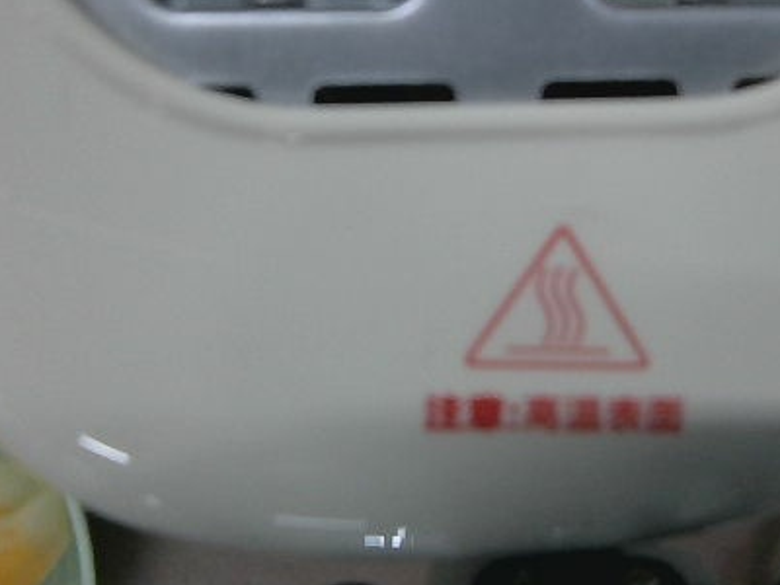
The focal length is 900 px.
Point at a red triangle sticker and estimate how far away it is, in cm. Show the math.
Position in the image: (556, 305)
Edge pixels: (557, 229), (557, 371)
Span in pixels = 371 − 229 = 142 px
Physical span ≈ 1.4 cm
Distance = focal length × physical span / span in pixels = 900 × 1.4 / 142 = 8.9 cm
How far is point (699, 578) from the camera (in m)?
0.27
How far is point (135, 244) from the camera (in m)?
0.09
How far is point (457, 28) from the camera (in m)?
0.09
